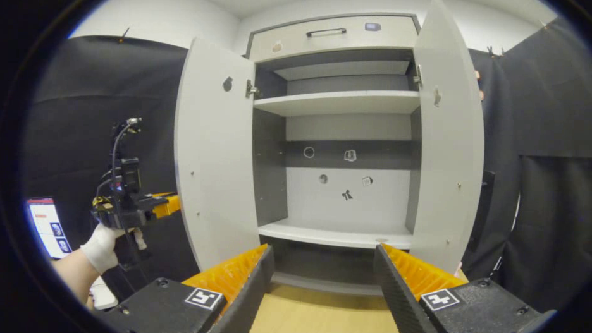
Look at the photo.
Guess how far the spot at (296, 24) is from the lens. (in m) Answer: 0.511 m.
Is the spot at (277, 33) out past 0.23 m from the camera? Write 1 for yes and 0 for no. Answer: 1
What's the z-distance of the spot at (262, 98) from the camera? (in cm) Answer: 64.6 cm.
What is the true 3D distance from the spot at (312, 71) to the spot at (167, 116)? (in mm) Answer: 878 mm.
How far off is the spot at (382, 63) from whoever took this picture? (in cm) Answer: 54.3 cm.
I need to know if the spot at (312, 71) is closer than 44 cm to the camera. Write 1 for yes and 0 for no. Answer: 0
